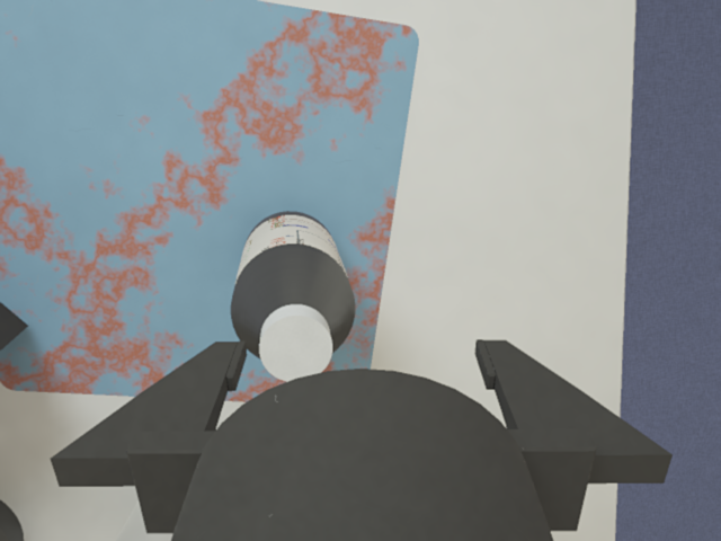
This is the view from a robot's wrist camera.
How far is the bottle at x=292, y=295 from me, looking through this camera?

about 24.8 cm

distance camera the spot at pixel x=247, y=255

about 30.1 cm

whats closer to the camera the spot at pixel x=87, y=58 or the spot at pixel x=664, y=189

the spot at pixel x=87, y=58

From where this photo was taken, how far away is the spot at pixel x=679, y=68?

about 130.6 cm

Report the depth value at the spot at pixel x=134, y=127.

about 33.9 cm

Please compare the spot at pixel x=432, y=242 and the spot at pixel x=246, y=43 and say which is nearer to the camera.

the spot at pixel x=246, y=43

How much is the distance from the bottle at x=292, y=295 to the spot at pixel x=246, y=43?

about 17.3 cm

